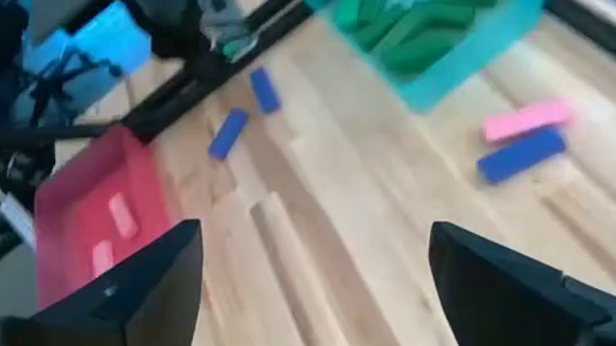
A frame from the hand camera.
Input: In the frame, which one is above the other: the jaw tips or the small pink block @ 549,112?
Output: the small pink block @ 549,112
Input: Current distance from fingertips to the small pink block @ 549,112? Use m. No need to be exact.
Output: about 0.39 m
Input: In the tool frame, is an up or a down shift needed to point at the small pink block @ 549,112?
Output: down
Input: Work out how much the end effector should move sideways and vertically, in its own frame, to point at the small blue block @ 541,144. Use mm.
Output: 224 mm right; 70 mm down
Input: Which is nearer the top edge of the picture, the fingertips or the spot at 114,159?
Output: the spot at 114,159
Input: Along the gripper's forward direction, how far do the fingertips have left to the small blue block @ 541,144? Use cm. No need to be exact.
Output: about 29 cm
